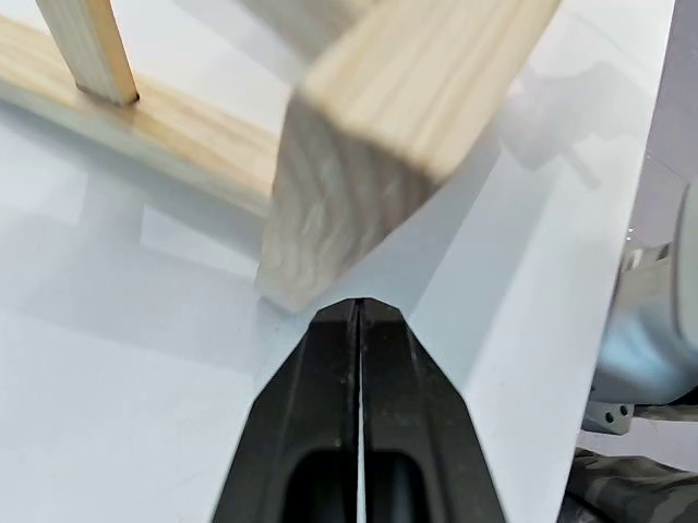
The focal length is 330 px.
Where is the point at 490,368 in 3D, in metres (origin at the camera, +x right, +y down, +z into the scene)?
(0.072, 0.044, 0.178)

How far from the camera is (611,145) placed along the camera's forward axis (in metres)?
0.263

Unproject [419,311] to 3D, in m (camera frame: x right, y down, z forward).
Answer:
(0.034, 0.014, 0.179)

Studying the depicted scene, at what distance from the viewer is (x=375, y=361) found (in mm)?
66

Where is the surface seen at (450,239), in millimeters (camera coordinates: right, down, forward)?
(57, -28, 199)

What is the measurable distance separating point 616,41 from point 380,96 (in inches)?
15.84

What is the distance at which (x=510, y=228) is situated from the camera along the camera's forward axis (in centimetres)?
21.2

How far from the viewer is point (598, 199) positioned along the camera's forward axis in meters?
0.240

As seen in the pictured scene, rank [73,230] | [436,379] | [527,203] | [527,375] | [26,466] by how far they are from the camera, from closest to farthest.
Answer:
[436,379] < [26,466] < [73,230] < [527,375] < [527,203]

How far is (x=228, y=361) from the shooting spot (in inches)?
5.77

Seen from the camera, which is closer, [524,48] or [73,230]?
[524,48]

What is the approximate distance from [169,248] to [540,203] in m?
0.227

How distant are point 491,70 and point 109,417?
17.1cm

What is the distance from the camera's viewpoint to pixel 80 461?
0.126 metres

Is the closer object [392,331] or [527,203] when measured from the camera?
[392,331]

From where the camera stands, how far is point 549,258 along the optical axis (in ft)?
0.692

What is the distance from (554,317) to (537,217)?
2.68 inches

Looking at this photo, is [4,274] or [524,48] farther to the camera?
[4,274]

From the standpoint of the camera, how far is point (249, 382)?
0.146 m

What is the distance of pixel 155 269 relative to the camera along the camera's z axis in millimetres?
151

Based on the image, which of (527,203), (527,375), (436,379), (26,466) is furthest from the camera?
(527,203)

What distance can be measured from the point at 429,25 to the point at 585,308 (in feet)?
0.651
